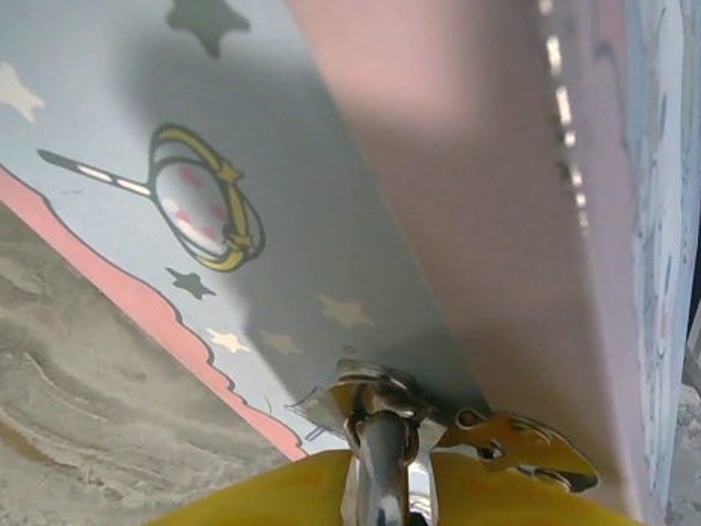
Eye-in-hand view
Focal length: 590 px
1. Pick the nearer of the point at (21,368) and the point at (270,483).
The point at (270,483)
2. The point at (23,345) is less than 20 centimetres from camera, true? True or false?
True
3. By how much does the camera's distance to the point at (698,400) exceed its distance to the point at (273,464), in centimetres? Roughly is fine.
46 centimetres
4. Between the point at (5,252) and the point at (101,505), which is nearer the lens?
The point at (5,252)
